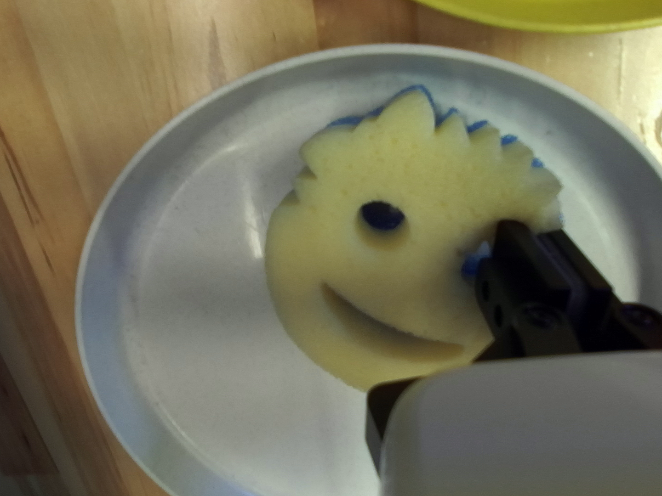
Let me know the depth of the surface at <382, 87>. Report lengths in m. 0.18 m
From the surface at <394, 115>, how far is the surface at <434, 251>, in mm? 45 mm
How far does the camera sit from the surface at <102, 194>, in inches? 8 in
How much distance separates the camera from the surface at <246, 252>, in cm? 21 cm
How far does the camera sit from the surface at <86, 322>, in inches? 8 in
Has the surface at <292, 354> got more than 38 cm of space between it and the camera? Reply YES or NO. NO
